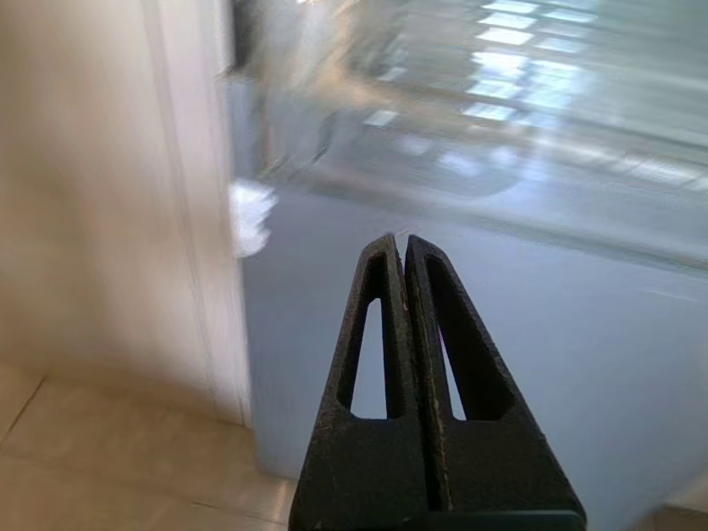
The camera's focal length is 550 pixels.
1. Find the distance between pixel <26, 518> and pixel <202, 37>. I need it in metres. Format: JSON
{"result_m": 0.875}
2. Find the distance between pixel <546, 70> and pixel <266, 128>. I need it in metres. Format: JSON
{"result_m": 0.228}
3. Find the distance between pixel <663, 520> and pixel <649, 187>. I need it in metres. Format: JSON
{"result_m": 0.865}
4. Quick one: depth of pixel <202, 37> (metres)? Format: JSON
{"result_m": 0.499}
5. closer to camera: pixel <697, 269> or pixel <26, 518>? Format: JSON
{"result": "pixel <697, 269>"}
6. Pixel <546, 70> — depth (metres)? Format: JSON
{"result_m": 0.433}
